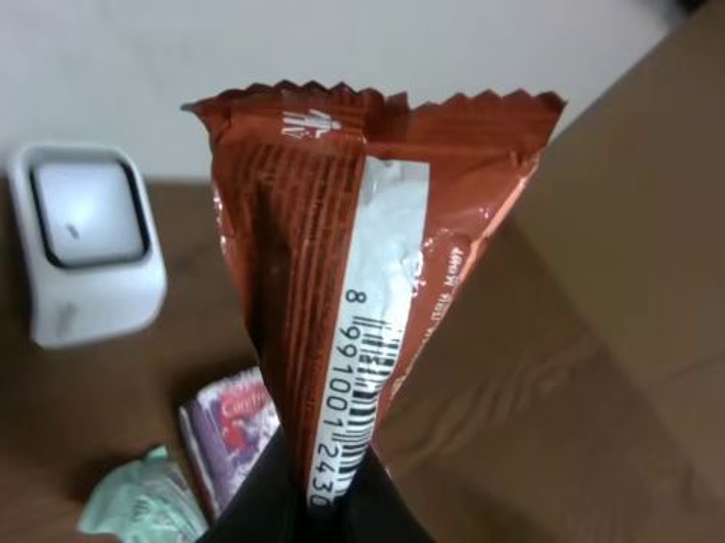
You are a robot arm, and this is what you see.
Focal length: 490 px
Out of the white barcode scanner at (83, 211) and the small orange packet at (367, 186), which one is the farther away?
The white barcode scanner is further away.
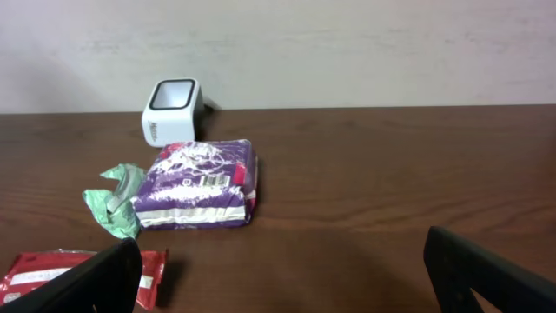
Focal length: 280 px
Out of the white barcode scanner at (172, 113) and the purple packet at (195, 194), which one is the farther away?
The white barcode scanner is further away.
